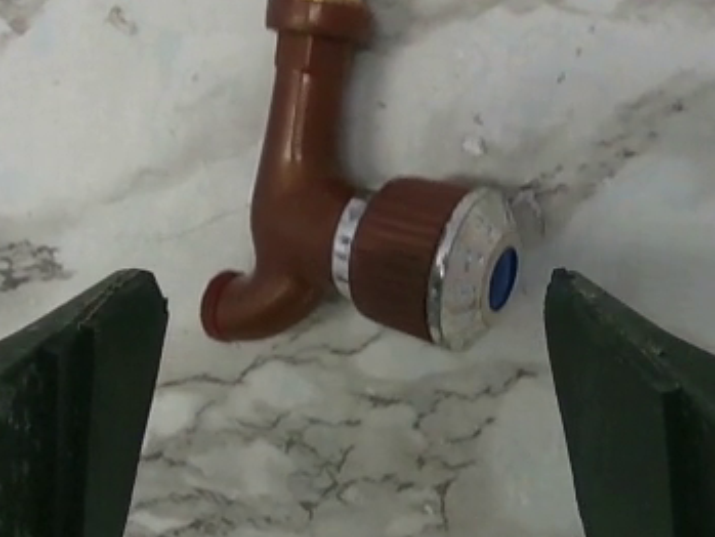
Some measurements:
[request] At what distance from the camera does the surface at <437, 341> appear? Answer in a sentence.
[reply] The surface at <437, 341> appears at a camera distance of 18.0 cm.
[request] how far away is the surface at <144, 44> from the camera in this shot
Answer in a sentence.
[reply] The distance between the lens and the surface at <144, 44> is 24.1 cm.
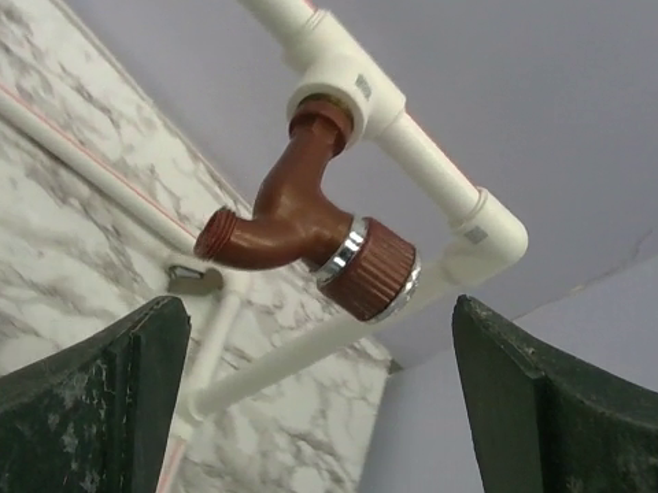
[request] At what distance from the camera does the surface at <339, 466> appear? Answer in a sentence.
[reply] The surface at <339, 466> appears at a camera distance of 67.2 cm.
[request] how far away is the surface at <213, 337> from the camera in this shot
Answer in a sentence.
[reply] The distance between the lens and the surface at <213, 337> is 60.0 cm.
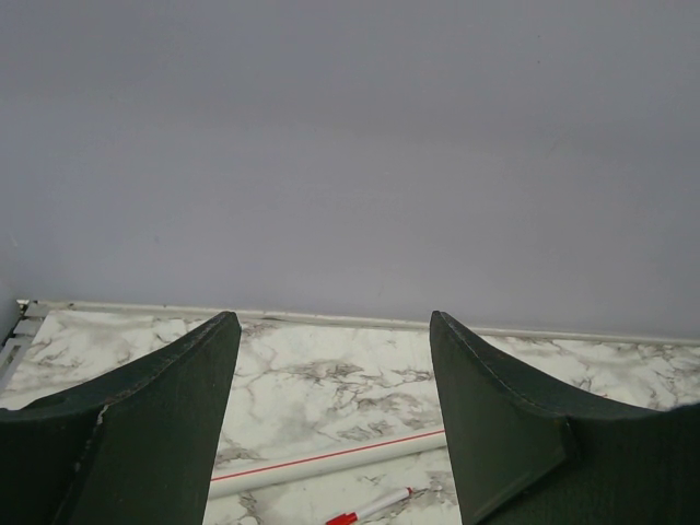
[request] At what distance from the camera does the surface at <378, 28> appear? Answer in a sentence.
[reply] The surface at <378, 28> appears at a camera distance of 37.1 cm.
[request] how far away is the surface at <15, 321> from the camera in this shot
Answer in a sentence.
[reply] The distance between the lens and the surface at <15, 321> is 58.7 cm.
